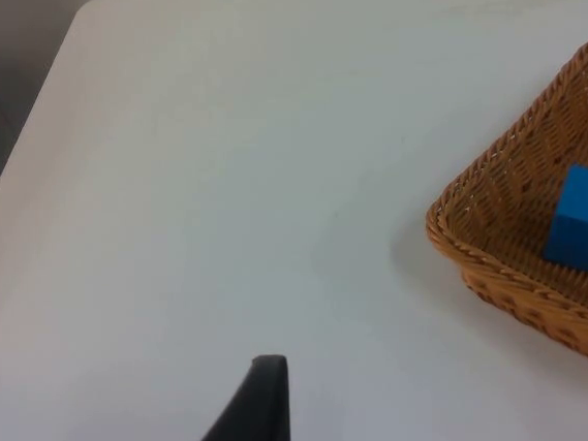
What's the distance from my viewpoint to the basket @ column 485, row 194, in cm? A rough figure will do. 46 cm
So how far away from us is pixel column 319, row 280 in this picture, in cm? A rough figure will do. 48 cm
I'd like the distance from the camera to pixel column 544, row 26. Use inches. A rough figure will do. 26 in
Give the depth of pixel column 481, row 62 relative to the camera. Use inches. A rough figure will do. 25 in
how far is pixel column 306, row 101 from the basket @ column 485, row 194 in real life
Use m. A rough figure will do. 0.22 m
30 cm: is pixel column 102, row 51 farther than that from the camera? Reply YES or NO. YES
